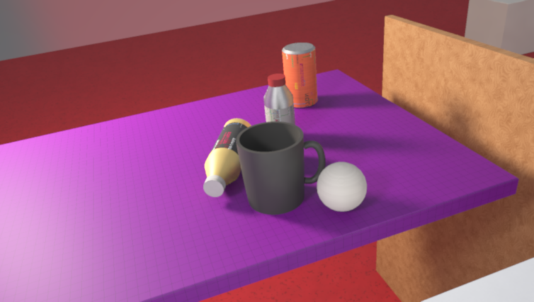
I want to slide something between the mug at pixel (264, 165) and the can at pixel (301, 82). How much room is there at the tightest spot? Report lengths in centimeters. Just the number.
25.9
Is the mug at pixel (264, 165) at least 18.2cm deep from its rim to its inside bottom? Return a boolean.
false
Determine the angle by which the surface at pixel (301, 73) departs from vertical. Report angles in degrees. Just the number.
0
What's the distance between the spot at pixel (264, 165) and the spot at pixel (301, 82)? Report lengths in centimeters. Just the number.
35.2
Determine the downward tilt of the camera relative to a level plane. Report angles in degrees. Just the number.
30
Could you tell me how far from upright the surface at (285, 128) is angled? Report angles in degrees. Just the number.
1
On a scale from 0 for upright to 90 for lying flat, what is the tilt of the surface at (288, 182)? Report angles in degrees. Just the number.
3
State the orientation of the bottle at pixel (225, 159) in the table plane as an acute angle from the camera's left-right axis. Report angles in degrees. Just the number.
81
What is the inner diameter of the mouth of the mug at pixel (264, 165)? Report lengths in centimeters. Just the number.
8.3
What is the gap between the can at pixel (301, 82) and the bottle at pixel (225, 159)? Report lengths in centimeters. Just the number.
16.2
